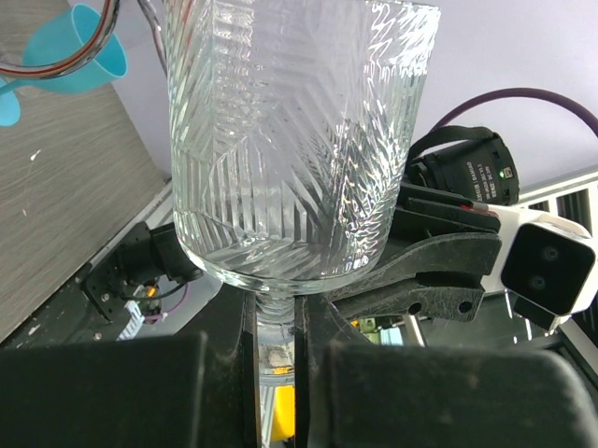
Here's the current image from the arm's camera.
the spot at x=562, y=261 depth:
21.8 cm.
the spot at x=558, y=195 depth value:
83.2 cm.
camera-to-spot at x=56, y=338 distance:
46.1 cm.
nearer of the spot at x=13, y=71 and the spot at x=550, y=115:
The spot at x=13, y=71.
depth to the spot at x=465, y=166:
28.9 cm.
